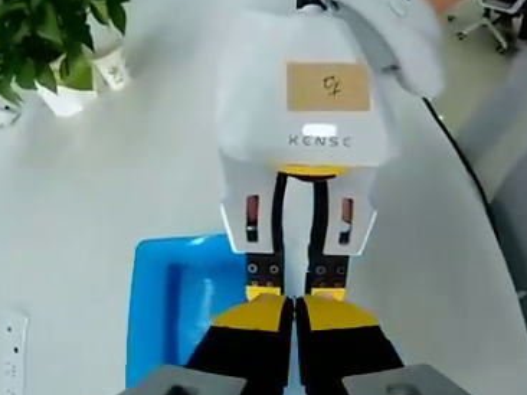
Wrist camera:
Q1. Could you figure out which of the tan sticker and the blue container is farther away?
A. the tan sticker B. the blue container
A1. B

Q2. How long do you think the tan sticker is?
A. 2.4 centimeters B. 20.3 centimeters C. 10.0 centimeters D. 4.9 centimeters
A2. A

